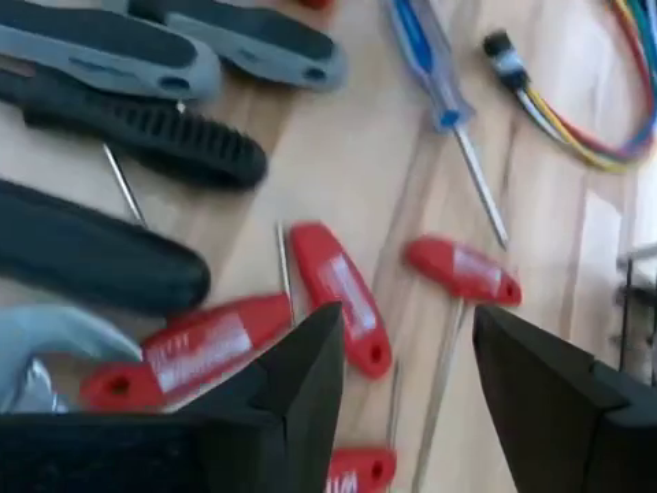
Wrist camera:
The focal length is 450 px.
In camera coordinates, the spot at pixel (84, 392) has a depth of 15 centimetres.
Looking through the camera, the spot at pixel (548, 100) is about 31 centimetres away.
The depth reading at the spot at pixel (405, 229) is 23 centimetres.
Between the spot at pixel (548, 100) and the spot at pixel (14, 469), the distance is 35 centimetres.
